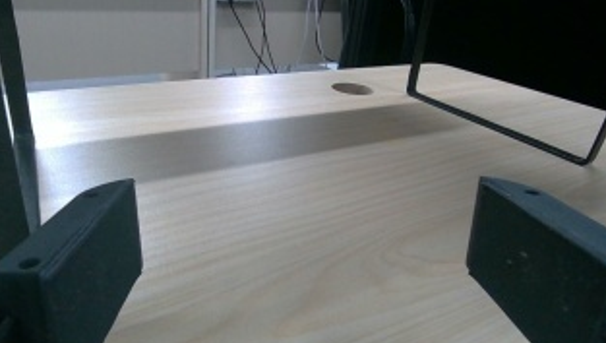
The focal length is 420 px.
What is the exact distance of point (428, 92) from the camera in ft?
1.84

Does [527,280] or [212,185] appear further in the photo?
[212,185]

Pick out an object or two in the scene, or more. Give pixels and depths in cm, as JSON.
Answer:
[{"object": "shelf", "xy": [515, 134], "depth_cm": 43.9}]

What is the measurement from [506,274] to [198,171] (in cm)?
23.1

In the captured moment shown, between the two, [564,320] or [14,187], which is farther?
[14,187]

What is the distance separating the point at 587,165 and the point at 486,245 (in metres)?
0.35

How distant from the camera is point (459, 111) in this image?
1.601 ft

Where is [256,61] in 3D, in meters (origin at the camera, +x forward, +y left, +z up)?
(1.692, 0.191, 0.448)

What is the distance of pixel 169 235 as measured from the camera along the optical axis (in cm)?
22.4

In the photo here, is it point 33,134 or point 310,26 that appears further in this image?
point 310,26

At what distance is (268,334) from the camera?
0.17m

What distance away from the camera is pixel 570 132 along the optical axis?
0.47 m

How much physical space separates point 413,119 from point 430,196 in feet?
0.57

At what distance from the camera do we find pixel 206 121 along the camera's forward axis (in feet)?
1.26

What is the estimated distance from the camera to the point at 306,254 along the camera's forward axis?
22.4cm

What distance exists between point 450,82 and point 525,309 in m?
0.58

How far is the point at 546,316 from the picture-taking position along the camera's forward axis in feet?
0.28

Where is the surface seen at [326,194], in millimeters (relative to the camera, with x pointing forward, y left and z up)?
(286, -15, -16)
